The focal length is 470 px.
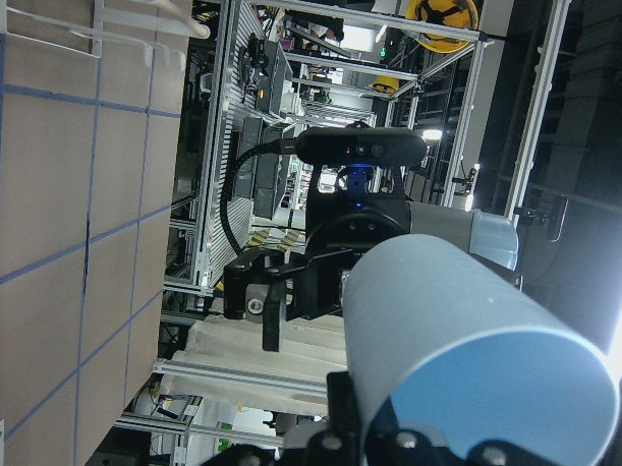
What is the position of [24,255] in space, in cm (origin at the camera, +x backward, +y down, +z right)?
(-65.4, 3.1, -39.3)

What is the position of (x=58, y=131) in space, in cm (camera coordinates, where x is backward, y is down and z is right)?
(-68.8, -14.7, -36.5)

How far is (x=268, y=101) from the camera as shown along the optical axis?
2390mm

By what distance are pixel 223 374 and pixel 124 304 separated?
50.4cm

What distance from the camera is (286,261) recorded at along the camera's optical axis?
277mm

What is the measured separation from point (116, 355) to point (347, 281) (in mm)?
1014

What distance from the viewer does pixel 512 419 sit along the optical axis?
0.168m

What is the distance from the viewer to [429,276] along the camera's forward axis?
150 mm

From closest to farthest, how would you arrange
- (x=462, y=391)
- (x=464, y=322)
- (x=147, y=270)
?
(x=464, y=322)
(x=462, y=391)
(x=147, y=270)

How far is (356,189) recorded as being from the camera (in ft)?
1.031

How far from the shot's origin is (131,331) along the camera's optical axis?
1148mm

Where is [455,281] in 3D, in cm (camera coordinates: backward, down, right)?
(-14.2, 1.5, 4.4)

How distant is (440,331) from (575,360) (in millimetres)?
54

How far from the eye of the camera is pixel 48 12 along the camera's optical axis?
2.023 feet

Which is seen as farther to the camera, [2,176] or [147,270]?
[147,270]

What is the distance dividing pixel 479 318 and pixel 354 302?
60 mm

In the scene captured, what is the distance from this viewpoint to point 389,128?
322 mm

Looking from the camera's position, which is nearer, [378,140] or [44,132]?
[378,140]

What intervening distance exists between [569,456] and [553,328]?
67 millimetres

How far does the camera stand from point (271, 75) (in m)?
2.353

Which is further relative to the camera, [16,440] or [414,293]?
[16,440]

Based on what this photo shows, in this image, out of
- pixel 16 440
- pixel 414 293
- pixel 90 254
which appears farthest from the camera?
pixel 90 254

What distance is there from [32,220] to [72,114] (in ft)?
0.573
